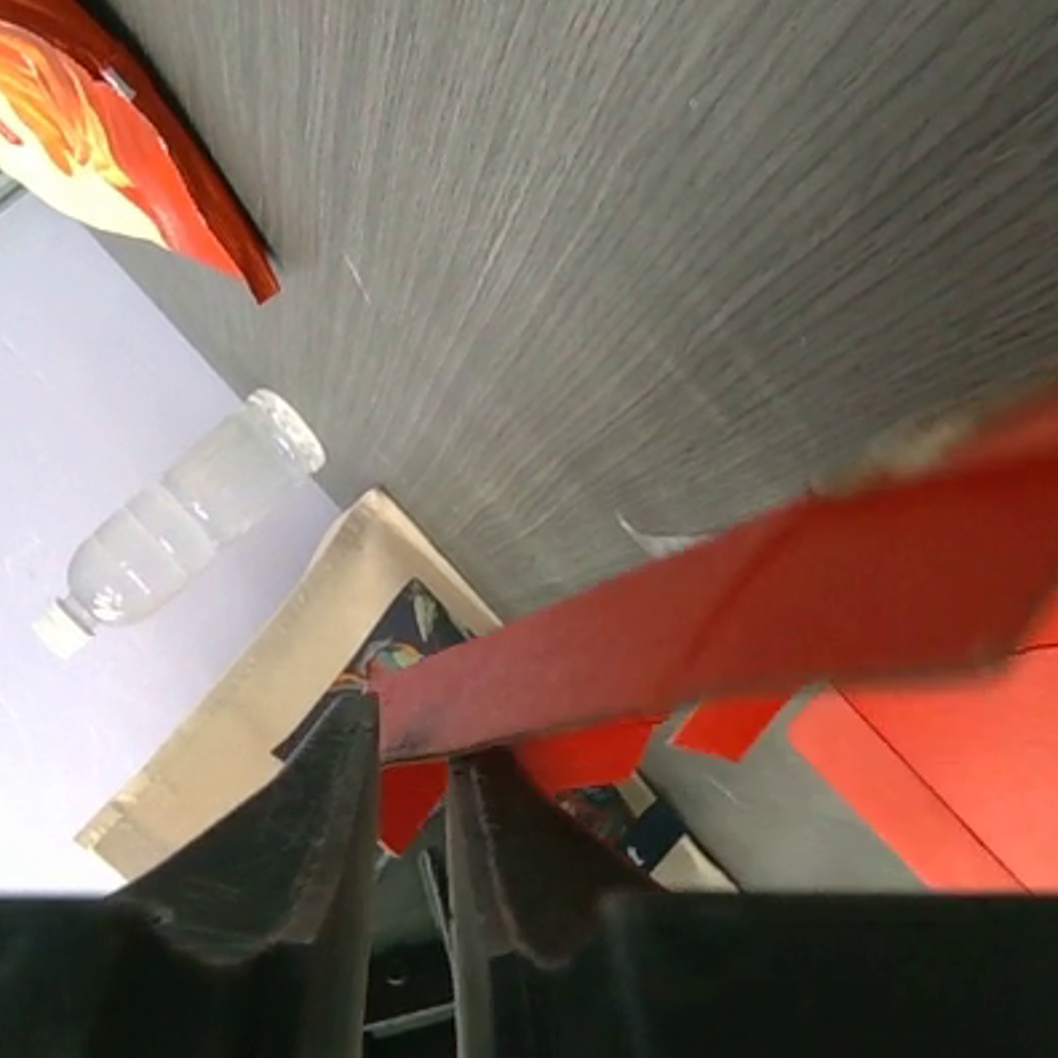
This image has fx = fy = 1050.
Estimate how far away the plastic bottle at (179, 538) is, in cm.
63.4
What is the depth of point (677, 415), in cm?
26.0
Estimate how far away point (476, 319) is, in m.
0.317
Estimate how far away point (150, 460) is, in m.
0.844
